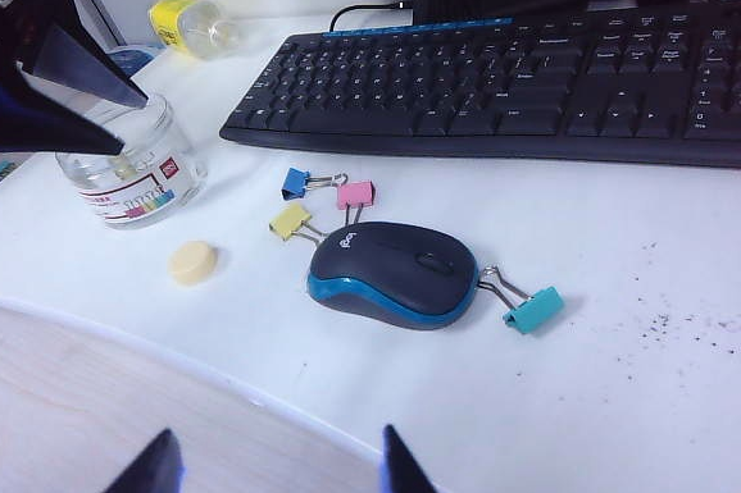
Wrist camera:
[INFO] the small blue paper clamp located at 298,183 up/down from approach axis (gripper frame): 13.2 cm down
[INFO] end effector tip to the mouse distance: 21.2 cm
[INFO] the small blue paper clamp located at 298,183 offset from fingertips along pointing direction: 32.0 cm
